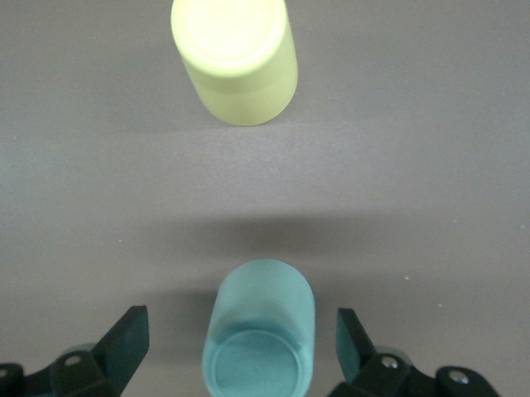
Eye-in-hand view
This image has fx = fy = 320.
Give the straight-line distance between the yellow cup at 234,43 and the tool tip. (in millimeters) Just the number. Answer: 135
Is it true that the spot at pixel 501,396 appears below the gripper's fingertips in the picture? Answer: yes
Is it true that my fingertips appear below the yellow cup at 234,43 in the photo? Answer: yes
